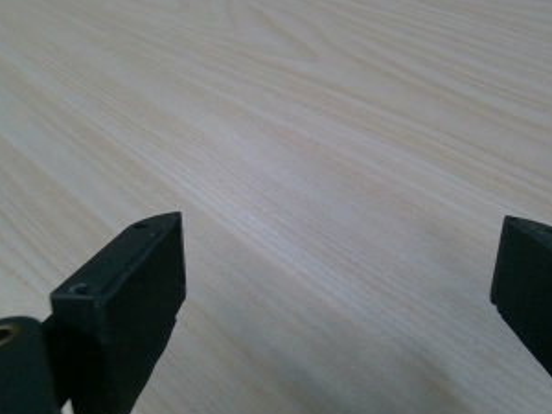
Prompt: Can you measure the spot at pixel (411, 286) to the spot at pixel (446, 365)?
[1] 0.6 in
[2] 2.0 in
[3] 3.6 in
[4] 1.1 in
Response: [4] 1.1 in

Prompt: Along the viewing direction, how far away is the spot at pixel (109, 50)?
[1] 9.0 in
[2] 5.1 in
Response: [1] 9.0 in

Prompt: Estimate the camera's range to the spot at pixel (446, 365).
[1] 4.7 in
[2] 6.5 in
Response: [1] 4.7 in

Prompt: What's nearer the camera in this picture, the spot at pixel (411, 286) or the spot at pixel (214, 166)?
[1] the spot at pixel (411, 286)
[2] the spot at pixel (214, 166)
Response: [1] the spot at pixel (411, 286)

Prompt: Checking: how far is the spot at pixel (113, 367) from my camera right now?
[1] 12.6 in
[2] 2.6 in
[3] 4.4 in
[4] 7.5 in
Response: [2] 2.6 in

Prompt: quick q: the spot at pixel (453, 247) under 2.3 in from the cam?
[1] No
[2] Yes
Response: [1] No

